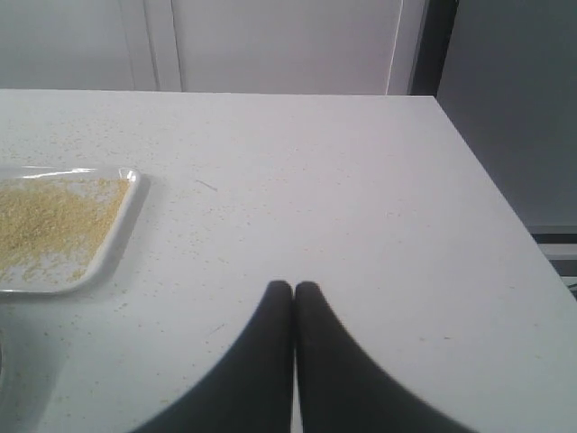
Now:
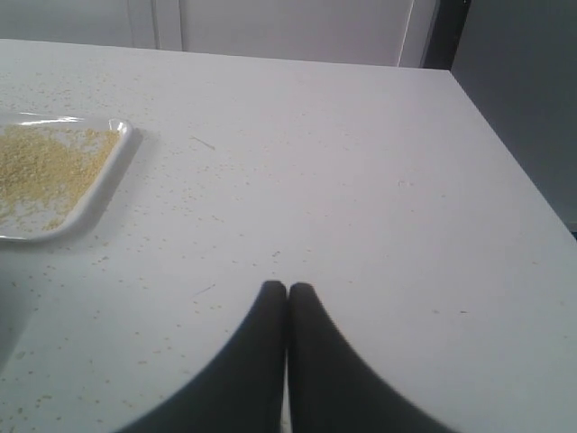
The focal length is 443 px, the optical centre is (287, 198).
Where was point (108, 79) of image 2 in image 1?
[115, 126]
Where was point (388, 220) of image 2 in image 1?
[378, 253]
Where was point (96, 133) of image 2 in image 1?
[108, 181]
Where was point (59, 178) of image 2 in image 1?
[77, 229]
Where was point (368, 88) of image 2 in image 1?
[357, 120]
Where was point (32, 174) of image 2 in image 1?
[53, 227]
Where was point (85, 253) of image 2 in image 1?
[106, 300]
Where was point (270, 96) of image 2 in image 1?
[266, 133]
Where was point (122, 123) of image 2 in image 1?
[131, 171]
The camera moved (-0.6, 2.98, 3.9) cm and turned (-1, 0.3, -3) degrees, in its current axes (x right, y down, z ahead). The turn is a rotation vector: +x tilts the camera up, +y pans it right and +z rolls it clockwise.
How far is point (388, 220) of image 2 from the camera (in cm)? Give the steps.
Match in image 1: (378, 253)
Lens distortion: small
Without the rotation = (378, 253) rotated by (1, -0.3, 3) degrees = (373, 250)
Disparity in y = 250 - 220 = 30 px
Pixels from centre = 250 - 198 = 52 px
Depth = (focal length * move down - pixels from centre * move ahead) / disparity = (443 * 2.98 - 52 * 3.9) / 30 = (1320.14 - 202.8) / 30 = 1117.34 / 30 = 37.2 cm
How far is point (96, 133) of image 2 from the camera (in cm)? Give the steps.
Match in image 1: (108, 181)
Lens distortion: small
Without the rotation = (108, 181) rotated by (1, -0.3, 3) degrees = (106, 164)
Disparity in y = 164 - 133 = 31 px
Pixels from centre = 164 - 198 = -34 px
Depth = (focal length * move down - pixels from centre * move ahead) / disparity = (443 * 2.98 - (-34) * 3.9) / 31 = (1320.14 - (-132.6)) / 31 = 1452.74 / 31 = 46.9 cm
